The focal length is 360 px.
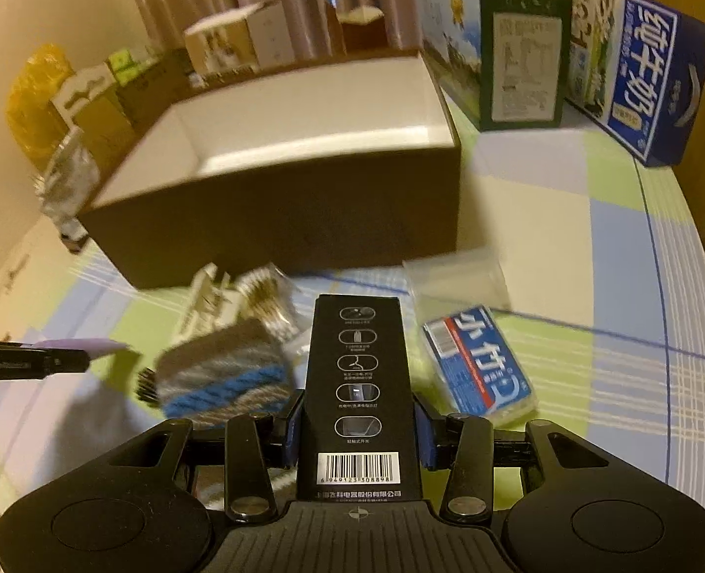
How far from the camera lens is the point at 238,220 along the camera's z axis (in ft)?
0.932

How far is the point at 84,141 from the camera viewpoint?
91.1 cm

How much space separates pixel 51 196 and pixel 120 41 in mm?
1113

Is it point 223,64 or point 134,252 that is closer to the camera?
point 134,252

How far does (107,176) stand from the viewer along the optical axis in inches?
12.59

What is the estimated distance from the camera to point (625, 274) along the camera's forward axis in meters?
0.274

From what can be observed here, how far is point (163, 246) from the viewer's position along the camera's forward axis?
0.310 meters

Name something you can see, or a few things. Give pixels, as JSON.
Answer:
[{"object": "milk cartons", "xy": [655, 68]}]

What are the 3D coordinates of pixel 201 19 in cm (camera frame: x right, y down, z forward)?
(-72.9, -130.5, 132.8)

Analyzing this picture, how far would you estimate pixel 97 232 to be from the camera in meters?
0.294

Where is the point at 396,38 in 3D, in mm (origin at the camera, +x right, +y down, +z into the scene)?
(163, -966, 1192)

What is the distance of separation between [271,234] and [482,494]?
26.6cm

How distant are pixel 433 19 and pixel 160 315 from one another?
569mm

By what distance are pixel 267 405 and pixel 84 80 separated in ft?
5.328

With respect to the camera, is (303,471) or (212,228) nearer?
(303,471)

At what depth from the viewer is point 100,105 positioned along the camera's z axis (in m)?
0.890

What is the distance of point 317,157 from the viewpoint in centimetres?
23.7

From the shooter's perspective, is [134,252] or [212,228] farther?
[134,252]
